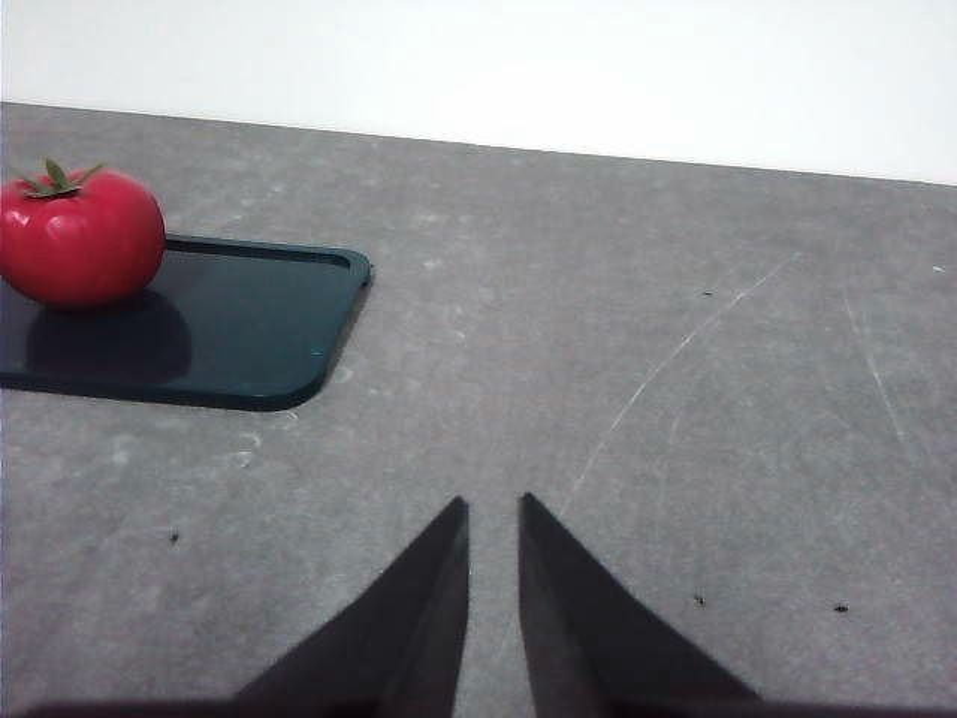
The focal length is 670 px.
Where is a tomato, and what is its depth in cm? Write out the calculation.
Location: (82, 241)
Edges: (82, 169), (82, 307)
Apparent span = 307 - 169 = 138 px
Actual span ≈ 7.4 cm
Depth = focal length × actual span / apparent span = 670 × 7.4 / 138 = 35.9 cm
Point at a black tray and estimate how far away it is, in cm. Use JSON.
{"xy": [254, 337], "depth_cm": 36.0}
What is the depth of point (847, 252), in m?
0.53
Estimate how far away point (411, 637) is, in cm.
7.7
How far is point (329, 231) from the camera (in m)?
0.49
